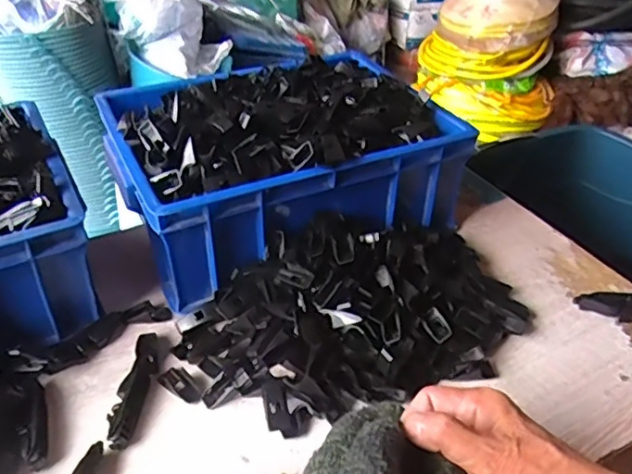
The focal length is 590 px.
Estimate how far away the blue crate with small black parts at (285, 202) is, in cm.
65.8
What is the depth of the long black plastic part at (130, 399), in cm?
48.7
